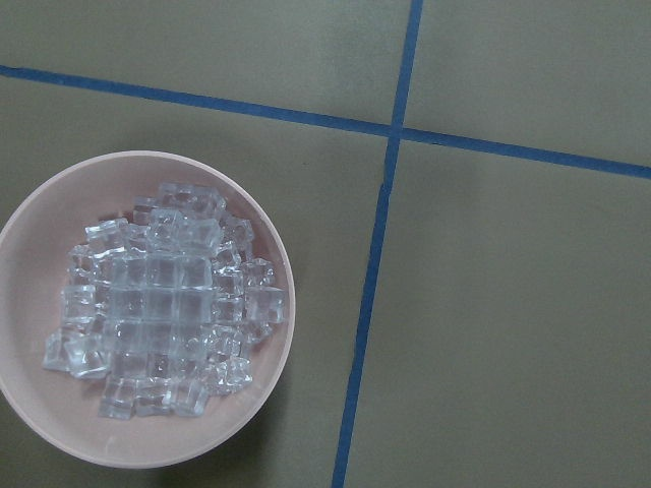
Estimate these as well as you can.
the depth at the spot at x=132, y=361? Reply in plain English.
The depth is 0.339 m.
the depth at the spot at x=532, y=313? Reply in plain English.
The depth is 0.393 m.
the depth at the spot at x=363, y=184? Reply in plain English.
The depth is 0.399 m.
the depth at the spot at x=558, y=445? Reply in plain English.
The depth is 0.388 m.
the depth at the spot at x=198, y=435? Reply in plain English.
The depth is 0.319 m.
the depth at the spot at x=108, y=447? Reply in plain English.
The depth is 0.310 m.
